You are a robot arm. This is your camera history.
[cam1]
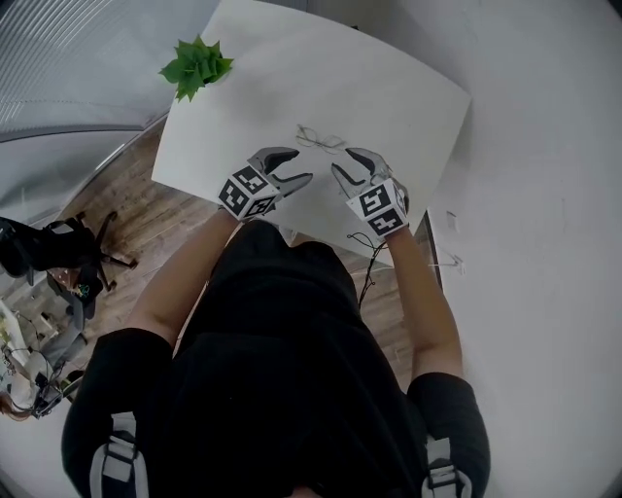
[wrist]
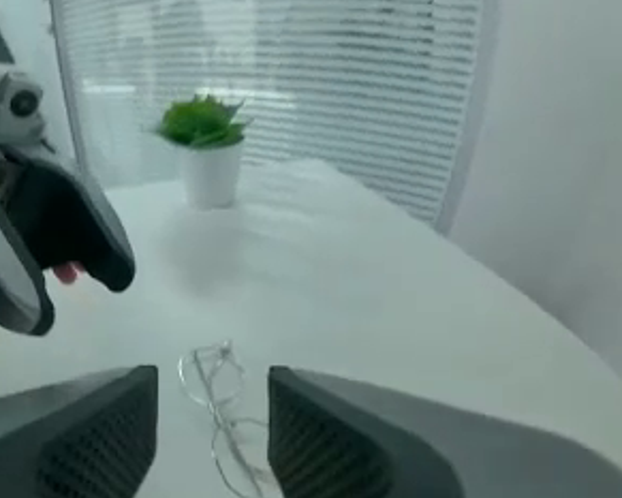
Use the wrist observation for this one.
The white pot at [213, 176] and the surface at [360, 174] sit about thirty-nine centimetres from each other.
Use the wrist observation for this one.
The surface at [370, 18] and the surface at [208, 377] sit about sixty-four centimetres from each other.
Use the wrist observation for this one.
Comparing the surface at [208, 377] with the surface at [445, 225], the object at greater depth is the surface at [445, 225].
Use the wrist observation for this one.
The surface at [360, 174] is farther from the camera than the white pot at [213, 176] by thirty centimetres.
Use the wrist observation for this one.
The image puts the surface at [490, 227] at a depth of seventy centimetres.
